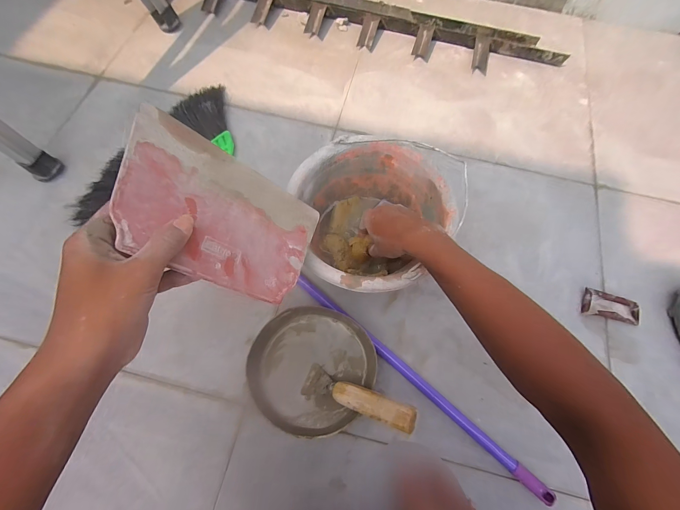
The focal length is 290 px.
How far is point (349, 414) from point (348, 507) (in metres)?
0.141

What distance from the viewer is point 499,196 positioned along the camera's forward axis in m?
0.620

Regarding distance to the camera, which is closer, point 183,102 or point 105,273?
point 105,273

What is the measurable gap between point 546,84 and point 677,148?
1.082 ft

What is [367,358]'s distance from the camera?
45.6 cm

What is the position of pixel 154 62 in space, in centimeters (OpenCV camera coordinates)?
(-47.2, -49.1, 73.0)

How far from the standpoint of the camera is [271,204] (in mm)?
342

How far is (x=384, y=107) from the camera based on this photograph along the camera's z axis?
702 millimetres

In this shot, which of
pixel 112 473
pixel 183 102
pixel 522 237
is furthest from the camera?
pixel 183 102

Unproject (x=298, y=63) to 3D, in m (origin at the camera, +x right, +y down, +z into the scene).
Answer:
(-0.107, -0.496, 0.743)

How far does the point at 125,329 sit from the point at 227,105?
0.642 metres

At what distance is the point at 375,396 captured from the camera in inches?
15.24

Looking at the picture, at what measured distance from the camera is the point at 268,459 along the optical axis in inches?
17.62

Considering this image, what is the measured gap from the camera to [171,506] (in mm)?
422

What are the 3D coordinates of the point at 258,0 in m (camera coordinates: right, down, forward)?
(-0.224, -0.699, 0.787)

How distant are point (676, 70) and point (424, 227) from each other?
95.4 centimetres

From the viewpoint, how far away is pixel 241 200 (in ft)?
1.016

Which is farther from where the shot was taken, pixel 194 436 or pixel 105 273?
pixel 194 436

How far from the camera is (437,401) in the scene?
1.510ft

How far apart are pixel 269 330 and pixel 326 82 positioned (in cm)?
62.5

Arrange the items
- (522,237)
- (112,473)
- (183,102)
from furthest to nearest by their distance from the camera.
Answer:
(183,102)
(522,237)
(112,473)

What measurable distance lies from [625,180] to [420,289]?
529 mm

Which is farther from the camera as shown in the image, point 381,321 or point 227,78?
point 227,78
